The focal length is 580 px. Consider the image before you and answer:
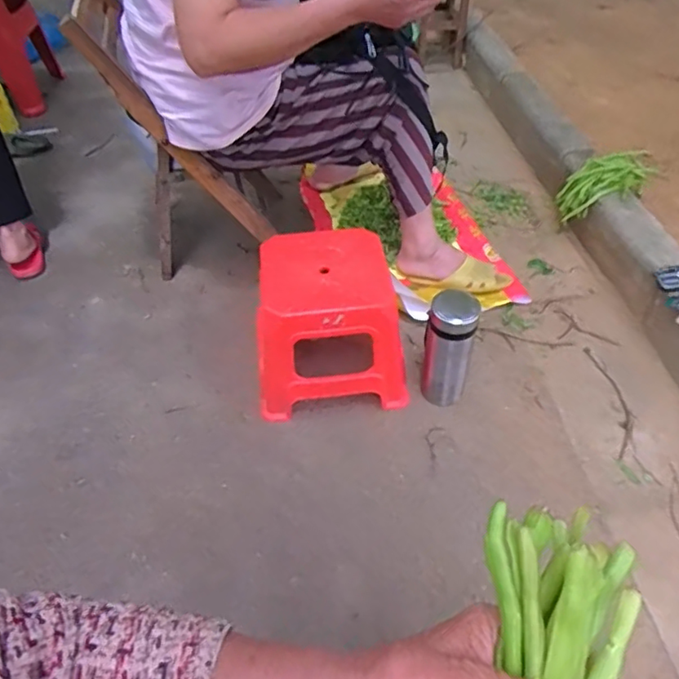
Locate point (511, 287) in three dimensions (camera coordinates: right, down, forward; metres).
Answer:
(0.386, -0.117, 1.306)

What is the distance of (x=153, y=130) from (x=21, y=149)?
1.077 metres

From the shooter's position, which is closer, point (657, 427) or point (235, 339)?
point (657, 427)

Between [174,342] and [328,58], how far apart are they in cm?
65.6

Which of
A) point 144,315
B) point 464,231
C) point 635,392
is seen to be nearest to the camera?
point 635,392

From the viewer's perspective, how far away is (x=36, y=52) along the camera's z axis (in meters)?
2.213

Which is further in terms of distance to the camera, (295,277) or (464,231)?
(464,231)

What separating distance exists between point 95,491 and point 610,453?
90.8cm

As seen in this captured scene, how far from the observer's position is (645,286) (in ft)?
3.913

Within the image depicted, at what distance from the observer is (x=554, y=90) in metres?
1.798

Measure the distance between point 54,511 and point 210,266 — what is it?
65.5 cm

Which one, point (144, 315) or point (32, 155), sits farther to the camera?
point (32, 155)

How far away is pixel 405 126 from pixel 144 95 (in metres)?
0.511

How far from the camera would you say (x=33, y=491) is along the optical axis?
1.004 meters

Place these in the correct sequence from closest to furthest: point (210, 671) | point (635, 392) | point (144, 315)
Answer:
point (210, 671)
point (635, 392)
point (144, 315)

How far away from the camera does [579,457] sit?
3.367ft

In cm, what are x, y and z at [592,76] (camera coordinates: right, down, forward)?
(81.9, -85.4, 187.9)

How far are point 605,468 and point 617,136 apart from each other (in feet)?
3.412

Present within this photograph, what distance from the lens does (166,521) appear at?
3.115ft

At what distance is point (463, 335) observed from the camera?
973 mm

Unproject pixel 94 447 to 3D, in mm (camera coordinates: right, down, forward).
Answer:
(-458, 202, 1070)

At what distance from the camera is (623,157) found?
1375mm

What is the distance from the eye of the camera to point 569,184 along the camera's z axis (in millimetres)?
1370
